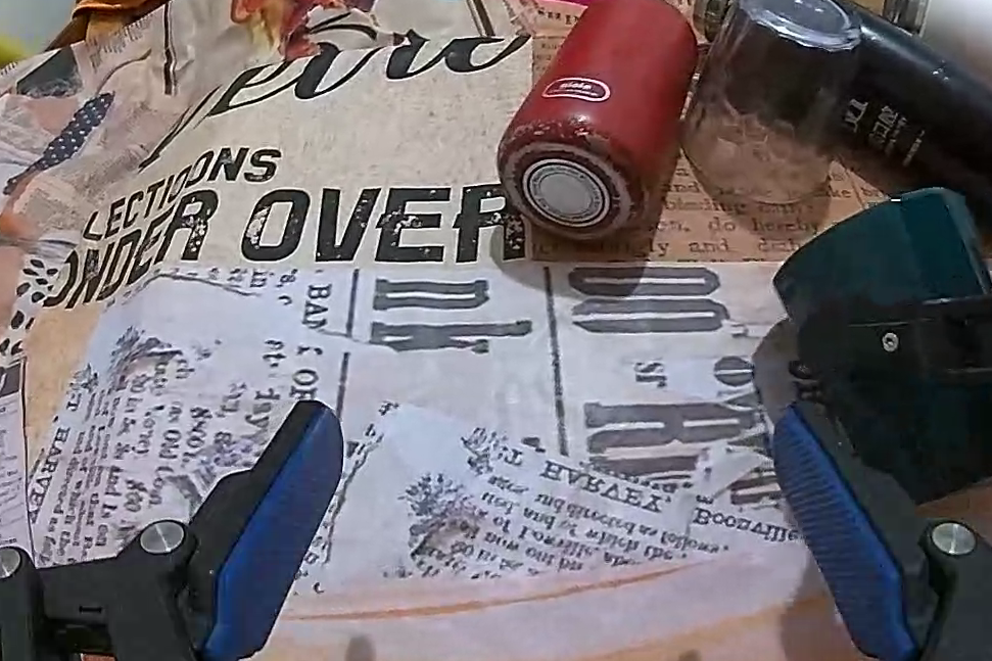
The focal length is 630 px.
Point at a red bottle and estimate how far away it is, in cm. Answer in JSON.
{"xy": [587, 148], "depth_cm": 20.0}
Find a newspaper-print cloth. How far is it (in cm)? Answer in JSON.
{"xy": [559, 614], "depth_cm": 15.4}
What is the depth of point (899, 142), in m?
0.262
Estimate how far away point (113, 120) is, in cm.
42.7
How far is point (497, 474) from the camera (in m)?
0.181
